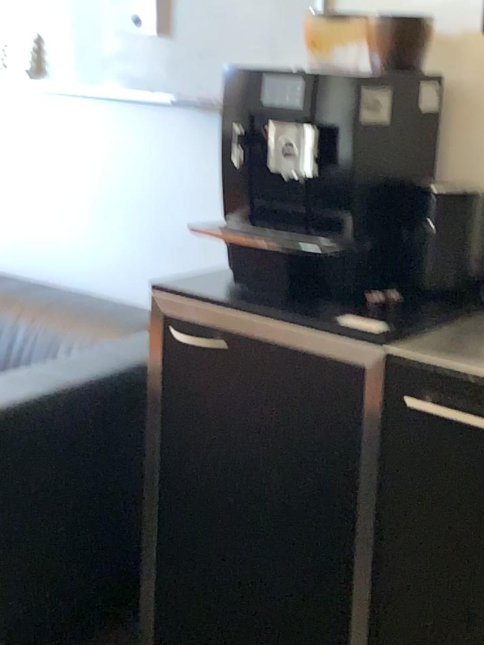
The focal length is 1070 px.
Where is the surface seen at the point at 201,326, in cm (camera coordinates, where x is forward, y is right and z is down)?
(213, -8, 1)

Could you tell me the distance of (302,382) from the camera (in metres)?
2.00

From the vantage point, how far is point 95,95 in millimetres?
3047

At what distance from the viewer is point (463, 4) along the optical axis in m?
2.26

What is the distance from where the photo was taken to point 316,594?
206 cm

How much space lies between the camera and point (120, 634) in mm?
2557

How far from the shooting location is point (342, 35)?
2.43m

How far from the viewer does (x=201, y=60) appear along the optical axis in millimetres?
2758

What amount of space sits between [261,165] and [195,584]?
88 cm

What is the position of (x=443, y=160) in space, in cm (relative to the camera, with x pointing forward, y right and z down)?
(235, 45, -36)

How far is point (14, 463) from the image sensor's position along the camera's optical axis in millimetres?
2269

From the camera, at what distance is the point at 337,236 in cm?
211

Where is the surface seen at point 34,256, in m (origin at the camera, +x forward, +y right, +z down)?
(3.34, -0.64, -0.20)
